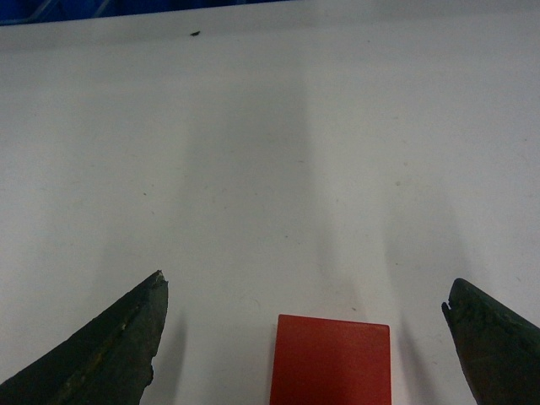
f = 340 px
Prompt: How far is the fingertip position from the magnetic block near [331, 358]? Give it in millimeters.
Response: ~22 millimeters

